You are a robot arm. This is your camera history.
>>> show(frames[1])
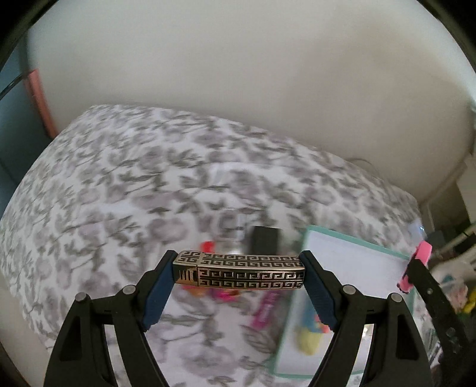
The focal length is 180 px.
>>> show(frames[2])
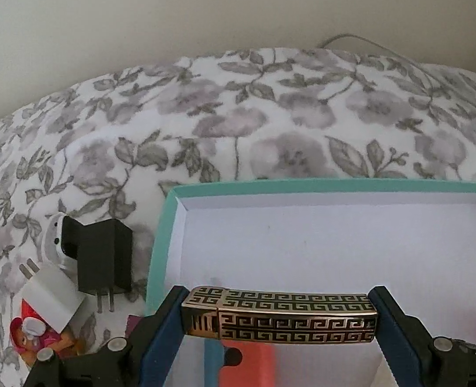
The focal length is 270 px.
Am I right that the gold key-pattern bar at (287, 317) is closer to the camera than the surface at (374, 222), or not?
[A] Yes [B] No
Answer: [A]
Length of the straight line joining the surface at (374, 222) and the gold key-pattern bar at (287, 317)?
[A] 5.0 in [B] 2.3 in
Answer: [A]
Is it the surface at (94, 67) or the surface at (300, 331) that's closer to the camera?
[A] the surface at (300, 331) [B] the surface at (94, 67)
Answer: [A]
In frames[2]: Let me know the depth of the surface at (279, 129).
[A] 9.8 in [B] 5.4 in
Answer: [A]
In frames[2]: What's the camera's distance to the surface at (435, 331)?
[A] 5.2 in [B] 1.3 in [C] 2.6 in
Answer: [A]
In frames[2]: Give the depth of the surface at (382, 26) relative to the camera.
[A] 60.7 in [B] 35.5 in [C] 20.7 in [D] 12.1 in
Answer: [D]
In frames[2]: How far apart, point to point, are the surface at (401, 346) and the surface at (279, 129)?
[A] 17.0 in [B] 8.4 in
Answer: [B]
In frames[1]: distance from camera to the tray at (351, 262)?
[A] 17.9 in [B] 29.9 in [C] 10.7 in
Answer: [C]
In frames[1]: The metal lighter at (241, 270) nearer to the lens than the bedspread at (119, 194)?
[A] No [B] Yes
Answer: [B]
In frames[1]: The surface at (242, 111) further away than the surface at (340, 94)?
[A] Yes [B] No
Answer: [A]
